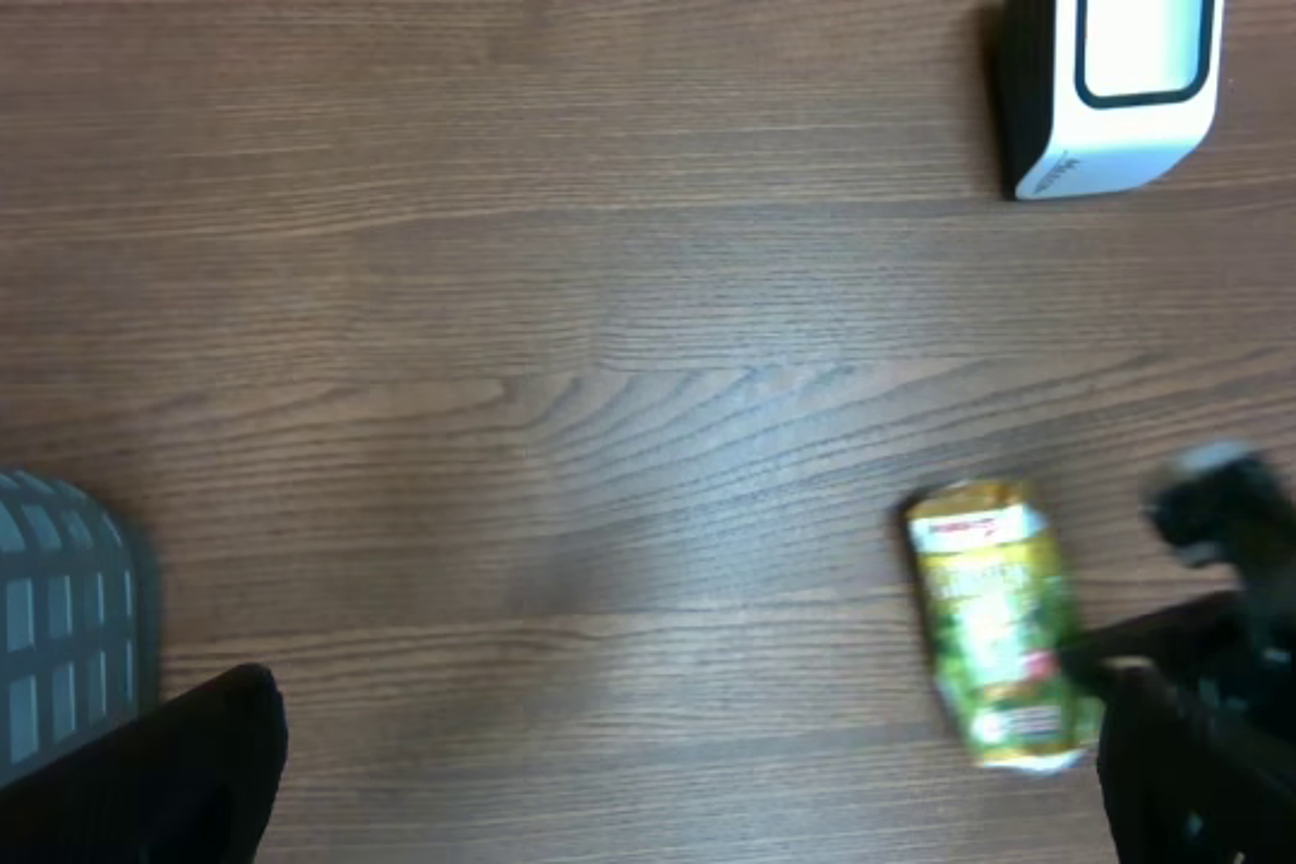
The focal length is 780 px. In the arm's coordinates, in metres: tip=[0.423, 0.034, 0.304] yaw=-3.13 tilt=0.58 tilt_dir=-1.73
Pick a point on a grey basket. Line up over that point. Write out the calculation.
Grey basket: at (34, 625)
Going straight down, the gripper lands at: (610, 566)
Offset right in the picture ≈ -0.211 m
Offset up in the picture ≈ -0.018 m
Picture right, in the arm's axes = (cos(yaw), sin(yaw)) = (cos(-3.13), sin(-3.13)) = (-1.000, -0.012)
Picture up, in the arm's axes = (-sin(yaw), cos(yaw)) = (0.012, -1.000)
Move = offset right × picture right + offset up × picture up = -0.211 × (-1.000, -0.012) + (-0.018) × (0.012, -1.000) = (0.211, 0.021) m
New position = tip + move = (0.423, 0.034) + (0.211, 0.021) = (0.634, 0.055) m
Distance to move = √(0.211² + 0.021²) = 0.212 m
Already lined up (within 0.02 m)? 0.212 ≥ 0.02, so no
